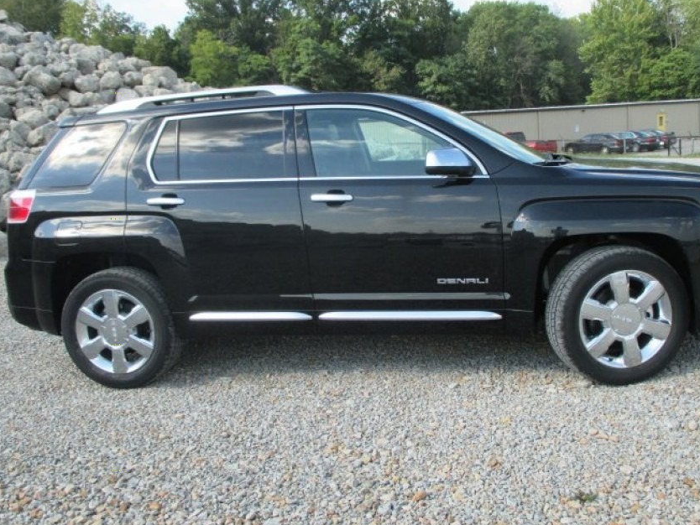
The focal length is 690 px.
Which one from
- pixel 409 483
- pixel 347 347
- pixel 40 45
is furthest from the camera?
pixel 40 45

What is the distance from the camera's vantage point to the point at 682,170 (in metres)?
4.18

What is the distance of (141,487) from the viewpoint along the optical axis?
10.6 feet

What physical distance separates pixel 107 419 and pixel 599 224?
3.01 m

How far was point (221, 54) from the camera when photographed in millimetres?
59684

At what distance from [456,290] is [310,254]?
890 mm

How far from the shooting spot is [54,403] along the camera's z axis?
433 cm

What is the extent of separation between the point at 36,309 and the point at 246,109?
1911 millimetres

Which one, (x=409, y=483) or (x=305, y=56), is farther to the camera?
(x=305, y=56)

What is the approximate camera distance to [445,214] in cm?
399

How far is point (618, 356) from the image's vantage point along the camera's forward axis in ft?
13.1

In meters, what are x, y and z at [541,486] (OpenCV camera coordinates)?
(0.83, 0.97, 2.99)

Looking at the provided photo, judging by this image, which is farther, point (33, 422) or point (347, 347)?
point (347, 347)

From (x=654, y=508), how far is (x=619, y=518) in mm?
169

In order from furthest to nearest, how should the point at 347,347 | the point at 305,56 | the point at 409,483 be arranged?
the point at 305,56, the point at 347,347, the point at 409,483

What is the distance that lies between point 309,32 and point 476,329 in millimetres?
76192

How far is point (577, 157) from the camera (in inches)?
194

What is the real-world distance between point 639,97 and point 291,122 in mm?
77952

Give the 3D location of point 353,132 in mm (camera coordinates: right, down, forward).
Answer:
(24, -808, 4296)

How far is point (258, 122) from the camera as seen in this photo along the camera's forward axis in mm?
4365

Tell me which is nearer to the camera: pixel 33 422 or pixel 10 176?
pixel 33 422

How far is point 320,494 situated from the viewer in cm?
307

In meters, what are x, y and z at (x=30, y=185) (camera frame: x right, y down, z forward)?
(-2.11, -0.51, 4.64)
